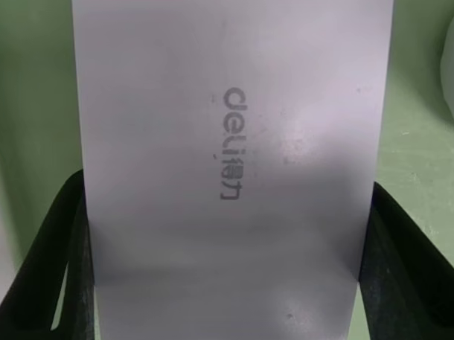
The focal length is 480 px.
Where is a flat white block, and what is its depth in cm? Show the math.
Location: (228, 40)
Edges: (82, 155), (376, 155)
Apparent span = 376 - 82 = 294 px
True span: about 6.6 cm
Distance = focal length * true span / apparent span = 480 * 6.6 / 294 = 10.8 cm
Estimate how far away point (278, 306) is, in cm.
12.1
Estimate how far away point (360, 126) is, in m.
0.105
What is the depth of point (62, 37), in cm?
12.6
